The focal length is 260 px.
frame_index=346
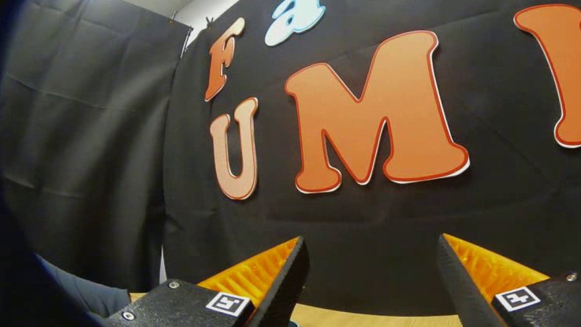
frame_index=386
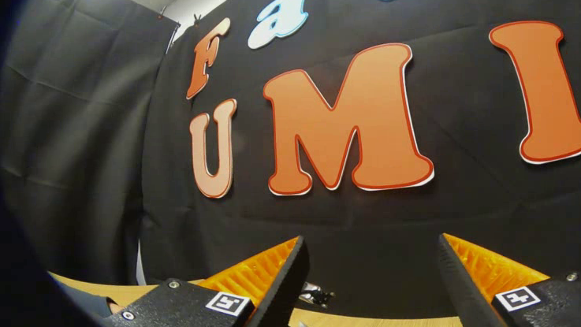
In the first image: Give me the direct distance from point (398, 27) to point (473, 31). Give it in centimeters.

15.0

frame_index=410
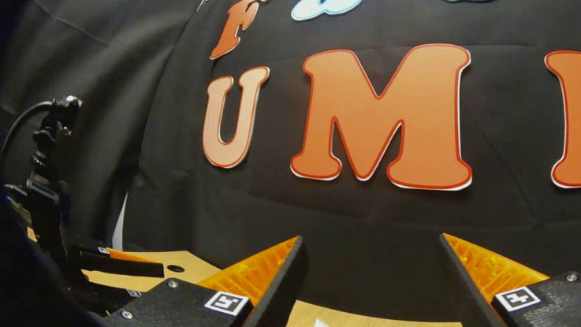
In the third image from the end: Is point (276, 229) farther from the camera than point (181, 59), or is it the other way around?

point (181, 59)

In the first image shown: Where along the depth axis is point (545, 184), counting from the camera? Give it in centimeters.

21.8

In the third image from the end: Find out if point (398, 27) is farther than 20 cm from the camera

yep

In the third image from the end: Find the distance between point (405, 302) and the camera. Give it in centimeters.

38.6

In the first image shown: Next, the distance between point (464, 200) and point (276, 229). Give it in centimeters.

43.3

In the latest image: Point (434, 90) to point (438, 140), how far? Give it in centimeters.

10.1

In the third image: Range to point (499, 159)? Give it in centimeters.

28.5

